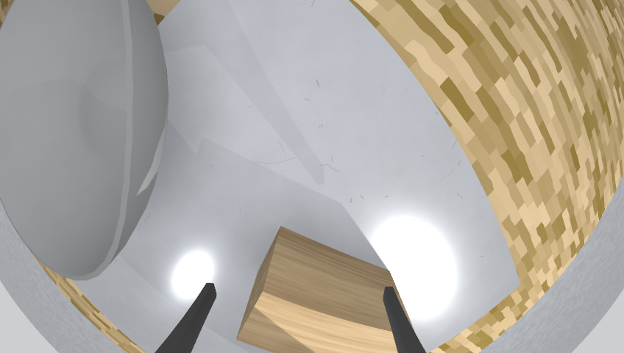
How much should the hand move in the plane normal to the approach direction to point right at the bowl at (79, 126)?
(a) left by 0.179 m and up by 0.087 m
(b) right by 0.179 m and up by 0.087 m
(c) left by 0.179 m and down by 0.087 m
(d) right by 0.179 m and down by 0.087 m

a

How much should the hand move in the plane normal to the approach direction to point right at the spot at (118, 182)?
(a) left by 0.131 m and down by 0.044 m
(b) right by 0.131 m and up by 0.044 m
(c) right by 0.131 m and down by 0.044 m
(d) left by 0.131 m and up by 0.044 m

d

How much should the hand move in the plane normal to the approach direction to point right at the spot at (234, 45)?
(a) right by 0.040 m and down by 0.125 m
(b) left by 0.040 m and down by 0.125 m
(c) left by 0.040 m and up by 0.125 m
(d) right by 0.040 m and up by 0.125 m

c

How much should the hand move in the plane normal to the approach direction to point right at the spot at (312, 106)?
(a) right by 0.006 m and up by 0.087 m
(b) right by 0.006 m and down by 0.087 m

a

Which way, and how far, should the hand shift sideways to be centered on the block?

right by 0.010 m

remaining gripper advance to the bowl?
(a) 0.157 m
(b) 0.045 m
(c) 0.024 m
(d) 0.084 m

b

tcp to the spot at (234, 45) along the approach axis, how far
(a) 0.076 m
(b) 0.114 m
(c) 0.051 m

c

